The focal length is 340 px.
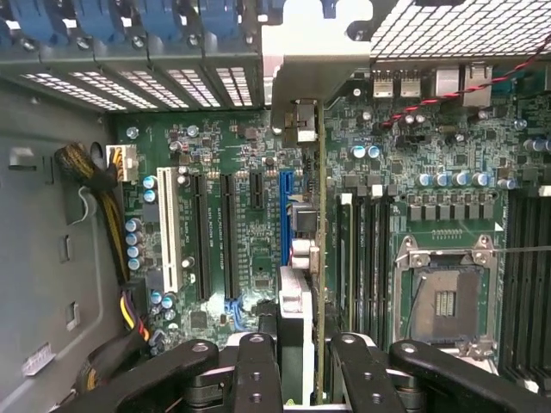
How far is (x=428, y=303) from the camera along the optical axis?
24.8 centimetres

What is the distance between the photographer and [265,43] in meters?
0.127

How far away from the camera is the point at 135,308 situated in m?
0.226

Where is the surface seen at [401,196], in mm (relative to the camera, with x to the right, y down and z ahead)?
(90, -10, 241)

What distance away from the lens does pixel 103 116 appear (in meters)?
0.225

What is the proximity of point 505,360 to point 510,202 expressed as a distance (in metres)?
0.119

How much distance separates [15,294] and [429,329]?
0.256 m

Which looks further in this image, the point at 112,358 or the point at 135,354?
the point at 135,354

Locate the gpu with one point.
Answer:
(301, 257)

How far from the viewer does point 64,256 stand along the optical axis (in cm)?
18.3

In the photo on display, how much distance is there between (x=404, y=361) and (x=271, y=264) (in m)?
0.155

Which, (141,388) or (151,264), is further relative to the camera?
(151,264)

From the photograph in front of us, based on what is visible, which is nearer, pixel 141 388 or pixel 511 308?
pixel 141 388

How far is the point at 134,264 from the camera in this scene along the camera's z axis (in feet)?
0.776

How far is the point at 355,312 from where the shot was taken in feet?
0.814

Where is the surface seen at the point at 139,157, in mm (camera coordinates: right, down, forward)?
(-94, -37, 236)

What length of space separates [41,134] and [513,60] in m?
0.267

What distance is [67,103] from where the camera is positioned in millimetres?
187
